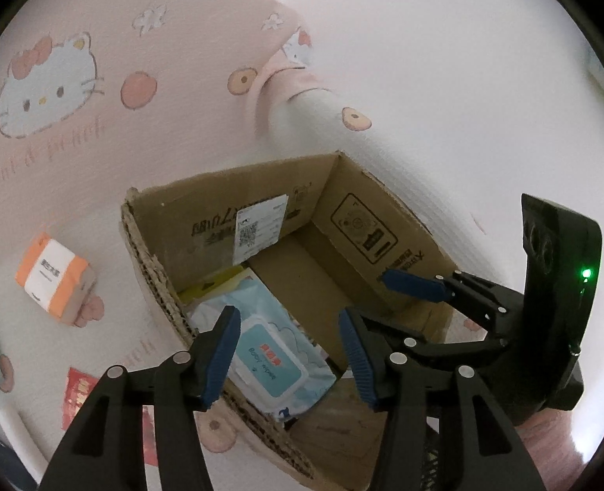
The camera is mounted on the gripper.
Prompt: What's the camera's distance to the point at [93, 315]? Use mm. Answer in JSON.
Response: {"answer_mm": 213}

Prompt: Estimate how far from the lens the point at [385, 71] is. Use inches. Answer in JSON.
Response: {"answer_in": 14.1}

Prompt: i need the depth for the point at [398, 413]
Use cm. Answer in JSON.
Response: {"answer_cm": 5.2}

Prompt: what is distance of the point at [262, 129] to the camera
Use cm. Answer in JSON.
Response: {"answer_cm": 41.9}

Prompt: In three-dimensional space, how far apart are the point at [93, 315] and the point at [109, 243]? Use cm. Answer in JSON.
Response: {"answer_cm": 11.4}

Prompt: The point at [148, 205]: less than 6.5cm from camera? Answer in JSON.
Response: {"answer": false}

